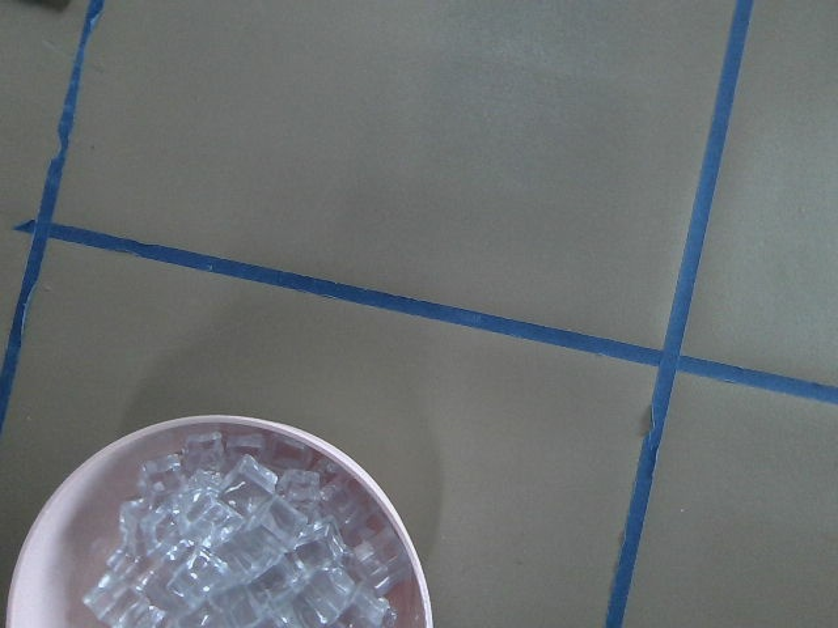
Width-wise, the ice at (249, 487) comes in at 1 in.
From where the picture was taken, the ice at (249, 487) is about 12 in away.
